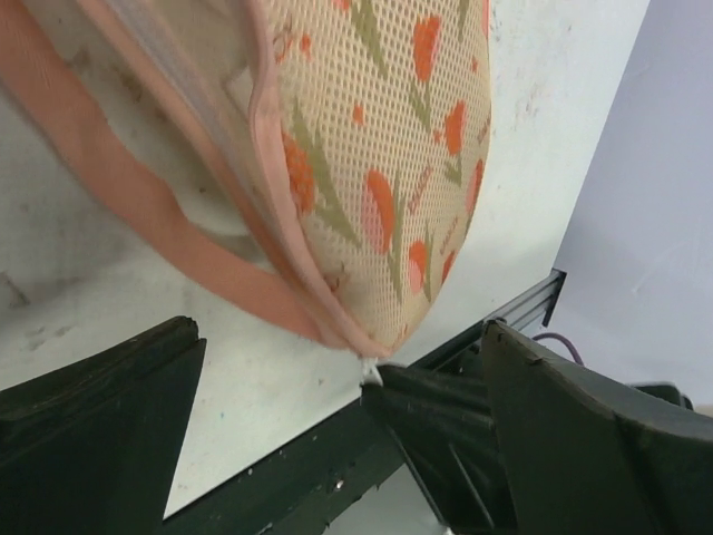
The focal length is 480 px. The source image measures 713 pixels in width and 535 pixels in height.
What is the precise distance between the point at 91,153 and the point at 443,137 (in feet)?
0.401

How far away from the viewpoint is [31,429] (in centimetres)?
7.1

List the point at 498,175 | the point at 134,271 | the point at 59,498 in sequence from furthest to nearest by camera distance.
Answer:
the point at 498,175 > the point at 134,271 > the point at 59,498

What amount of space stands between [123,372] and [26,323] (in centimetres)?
8.1

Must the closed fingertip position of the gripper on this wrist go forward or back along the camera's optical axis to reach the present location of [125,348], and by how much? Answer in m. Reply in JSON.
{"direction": "back", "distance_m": 0.037}

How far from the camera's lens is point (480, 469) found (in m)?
0.193

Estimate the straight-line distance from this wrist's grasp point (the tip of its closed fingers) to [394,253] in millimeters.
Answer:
42

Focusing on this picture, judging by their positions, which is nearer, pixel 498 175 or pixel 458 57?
pixel 458 57

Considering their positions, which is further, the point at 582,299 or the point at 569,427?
the point at 582,299

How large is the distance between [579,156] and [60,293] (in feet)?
1.798

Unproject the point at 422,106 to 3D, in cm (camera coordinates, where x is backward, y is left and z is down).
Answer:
(-16.9, -2.3, -5.6)

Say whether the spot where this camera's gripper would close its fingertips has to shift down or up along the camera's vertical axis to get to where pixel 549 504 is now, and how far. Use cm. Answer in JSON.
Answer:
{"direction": "down", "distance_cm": 2.8}

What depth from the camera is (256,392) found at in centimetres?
26.2

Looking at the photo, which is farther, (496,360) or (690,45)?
(690,45)

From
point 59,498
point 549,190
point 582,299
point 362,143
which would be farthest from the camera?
point 582,299

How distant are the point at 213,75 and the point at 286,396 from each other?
0.688 feet

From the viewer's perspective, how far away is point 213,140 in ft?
0.420

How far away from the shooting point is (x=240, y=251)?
0.212 metres

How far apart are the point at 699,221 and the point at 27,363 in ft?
2.264

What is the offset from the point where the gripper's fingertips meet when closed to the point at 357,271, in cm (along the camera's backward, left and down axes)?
(-1.4, -0.6, -1.7)

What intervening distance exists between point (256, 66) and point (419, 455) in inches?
6.44

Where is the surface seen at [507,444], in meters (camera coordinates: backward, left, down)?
(-0.120, -0.038, 0.044)

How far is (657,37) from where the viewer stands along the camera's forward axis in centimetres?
57.4

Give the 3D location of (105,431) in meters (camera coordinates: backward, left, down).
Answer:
(-0.092, 0.048, 0.032)

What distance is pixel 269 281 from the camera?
0.707 ft

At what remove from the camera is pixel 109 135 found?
151 millimetres

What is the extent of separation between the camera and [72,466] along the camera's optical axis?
8.1 centimetres
